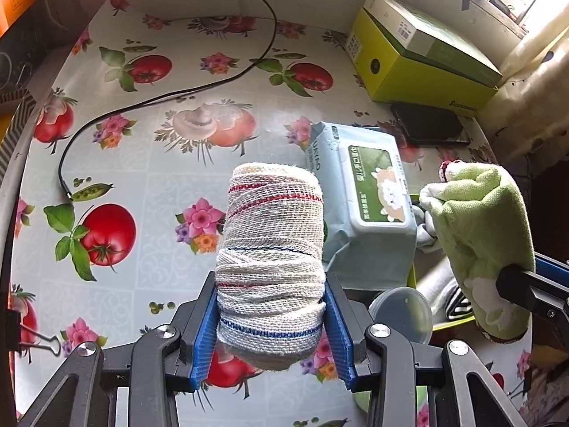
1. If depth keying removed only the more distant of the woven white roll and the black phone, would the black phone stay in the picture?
no
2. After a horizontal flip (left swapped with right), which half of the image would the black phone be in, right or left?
left
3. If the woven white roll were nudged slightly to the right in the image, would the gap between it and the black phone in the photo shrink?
yes
